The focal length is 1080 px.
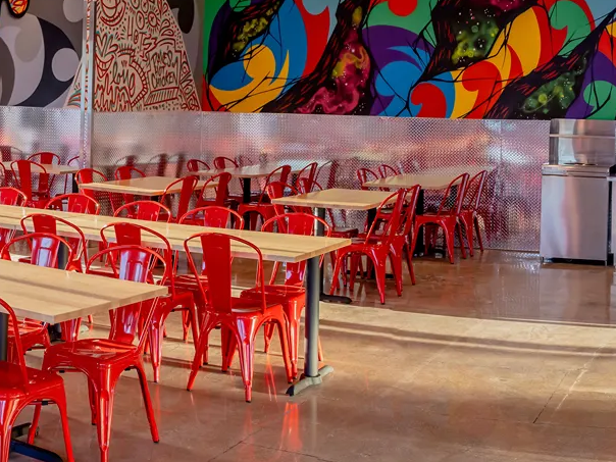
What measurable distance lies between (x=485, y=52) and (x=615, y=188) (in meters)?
2.21

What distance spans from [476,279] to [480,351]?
2723 millimetres

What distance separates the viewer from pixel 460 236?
35.9ft

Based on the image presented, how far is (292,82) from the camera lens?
40.8 ft

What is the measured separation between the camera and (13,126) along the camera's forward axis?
12.5 metres

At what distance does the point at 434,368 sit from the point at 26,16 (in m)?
8.38

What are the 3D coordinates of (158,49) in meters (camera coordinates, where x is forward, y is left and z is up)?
(11.85, 1.66, 2.03)

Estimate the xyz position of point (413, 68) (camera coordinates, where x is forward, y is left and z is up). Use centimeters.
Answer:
(1190, -115, 178)

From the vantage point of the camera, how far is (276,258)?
5.45 meters

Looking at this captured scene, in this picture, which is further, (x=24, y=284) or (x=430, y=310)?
(x=430, y=310)

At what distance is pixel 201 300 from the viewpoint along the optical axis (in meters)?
6.01

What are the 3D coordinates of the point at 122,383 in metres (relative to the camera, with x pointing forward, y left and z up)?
(5.65, 0.97, -0.81)

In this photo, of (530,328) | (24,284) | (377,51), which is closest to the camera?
(24,284)

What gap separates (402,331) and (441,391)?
1.42 m

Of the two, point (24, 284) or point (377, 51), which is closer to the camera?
point (24, 284)

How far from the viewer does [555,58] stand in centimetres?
1143

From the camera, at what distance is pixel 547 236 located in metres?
10.5

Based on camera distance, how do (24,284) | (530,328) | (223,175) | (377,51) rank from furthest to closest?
(377,51) > (223,175) > (530,328) > (24,284)

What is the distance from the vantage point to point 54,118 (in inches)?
472

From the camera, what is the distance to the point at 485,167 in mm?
11439

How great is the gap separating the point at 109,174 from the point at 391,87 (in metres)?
3.26

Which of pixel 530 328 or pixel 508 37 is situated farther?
pixel 508 37

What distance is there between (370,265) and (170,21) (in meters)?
4.34
